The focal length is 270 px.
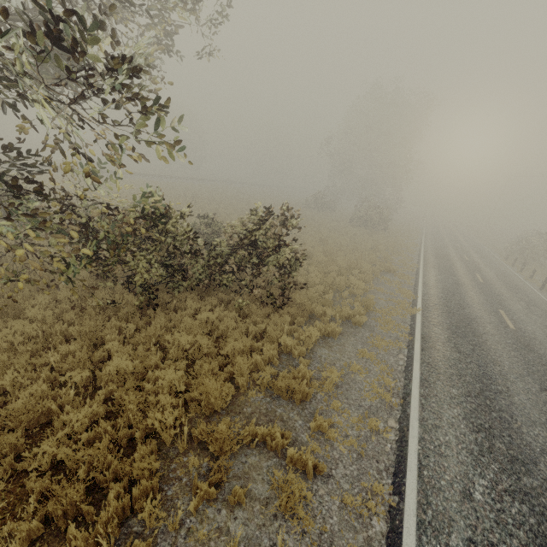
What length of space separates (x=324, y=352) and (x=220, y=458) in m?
4.46

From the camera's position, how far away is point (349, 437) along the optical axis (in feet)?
18.3

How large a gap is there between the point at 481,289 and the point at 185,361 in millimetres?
17295

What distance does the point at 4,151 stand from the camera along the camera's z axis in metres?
5.33

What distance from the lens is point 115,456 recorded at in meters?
4.63

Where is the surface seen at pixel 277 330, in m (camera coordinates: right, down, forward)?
(0.12, 1.78, 8.55)

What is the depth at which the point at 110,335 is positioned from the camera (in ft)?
22.7

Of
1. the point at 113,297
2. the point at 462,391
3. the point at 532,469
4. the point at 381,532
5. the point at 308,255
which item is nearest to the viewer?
the point at 381,532

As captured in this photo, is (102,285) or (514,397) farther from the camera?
(102,285)

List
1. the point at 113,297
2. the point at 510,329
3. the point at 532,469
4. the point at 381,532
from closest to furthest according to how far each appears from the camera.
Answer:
the point at 381,532 < the point at 532,469 < the point at 113,297 < the point at 510,329

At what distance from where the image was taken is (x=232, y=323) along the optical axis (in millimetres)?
8055

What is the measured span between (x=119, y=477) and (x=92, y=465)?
48 cm

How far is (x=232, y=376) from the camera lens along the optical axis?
675 centimetres

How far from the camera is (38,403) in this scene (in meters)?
5.04

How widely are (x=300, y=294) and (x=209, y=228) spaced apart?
5831 mm

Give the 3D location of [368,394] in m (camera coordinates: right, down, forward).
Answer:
(2.37, 3.01, 6.80)

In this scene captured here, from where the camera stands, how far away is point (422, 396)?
269 inches

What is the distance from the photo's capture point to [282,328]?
29.0 feet

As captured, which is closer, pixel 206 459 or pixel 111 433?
pixel 111 433

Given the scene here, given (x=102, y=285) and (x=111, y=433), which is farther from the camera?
(x=102, y=285)
